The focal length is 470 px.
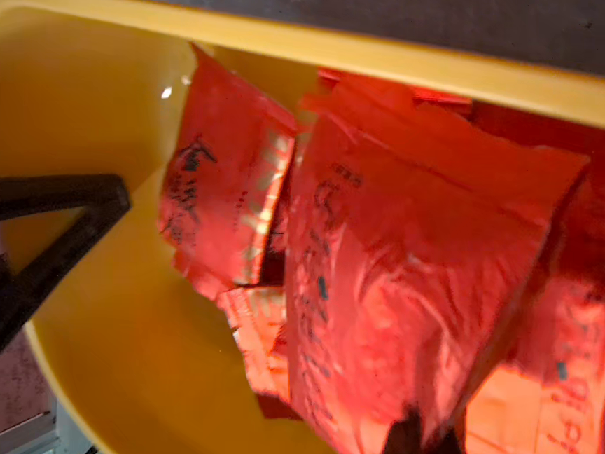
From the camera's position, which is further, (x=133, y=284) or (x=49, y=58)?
(x=133, y=284)

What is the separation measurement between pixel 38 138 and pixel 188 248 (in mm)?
63

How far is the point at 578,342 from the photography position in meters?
0.12

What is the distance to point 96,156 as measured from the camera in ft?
0.69

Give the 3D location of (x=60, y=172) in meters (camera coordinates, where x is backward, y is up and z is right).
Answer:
(-0.206, 0.021, -0.088)

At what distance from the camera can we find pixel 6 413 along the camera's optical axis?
0.69 meters

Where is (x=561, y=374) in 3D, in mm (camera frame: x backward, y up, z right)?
(-125, -40, 74)

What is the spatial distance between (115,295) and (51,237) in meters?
0.04

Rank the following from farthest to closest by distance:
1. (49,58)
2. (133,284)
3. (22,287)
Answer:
(133,284), (22,287), (49,58)

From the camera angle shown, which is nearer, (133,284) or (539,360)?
(539,360)

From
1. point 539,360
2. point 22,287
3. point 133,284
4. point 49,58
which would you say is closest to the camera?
point 539,360

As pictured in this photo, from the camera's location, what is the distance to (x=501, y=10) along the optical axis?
179mm

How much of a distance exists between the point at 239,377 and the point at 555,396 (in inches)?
5.52

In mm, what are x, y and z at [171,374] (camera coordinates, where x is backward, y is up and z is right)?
(-232, -59, -53)

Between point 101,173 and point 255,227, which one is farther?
point 101,173

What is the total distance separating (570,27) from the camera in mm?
158

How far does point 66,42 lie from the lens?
17.4 cm

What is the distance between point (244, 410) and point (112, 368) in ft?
0.19

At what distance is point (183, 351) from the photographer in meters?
0.24

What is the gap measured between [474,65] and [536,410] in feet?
0.35

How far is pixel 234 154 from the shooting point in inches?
7.35

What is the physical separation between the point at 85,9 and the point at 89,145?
0.08m

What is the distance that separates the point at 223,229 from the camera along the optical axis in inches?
7.72
